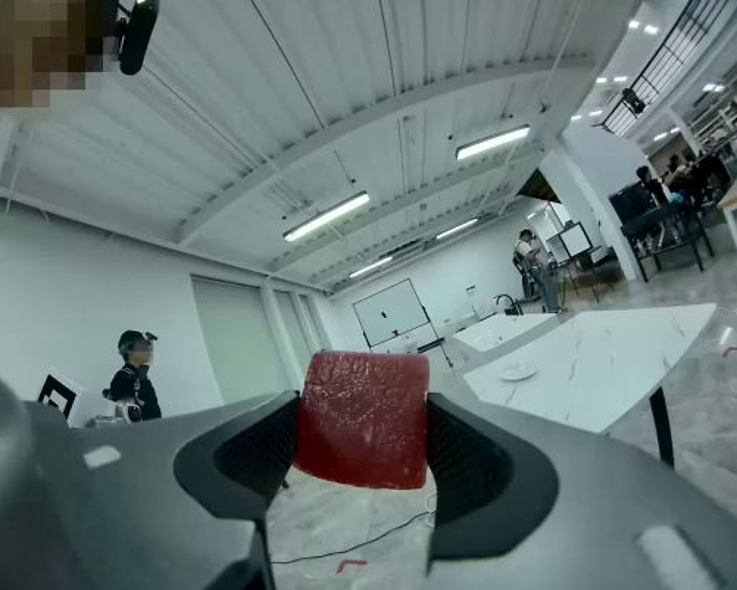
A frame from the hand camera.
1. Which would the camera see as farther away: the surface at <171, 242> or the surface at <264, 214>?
The surface at <264, 214>
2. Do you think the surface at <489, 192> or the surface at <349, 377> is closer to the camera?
The surface at <349, 377>
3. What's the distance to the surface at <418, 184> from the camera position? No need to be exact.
~3.4 meters
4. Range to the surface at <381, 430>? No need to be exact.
~0.1 meters
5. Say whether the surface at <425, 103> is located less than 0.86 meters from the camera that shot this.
No
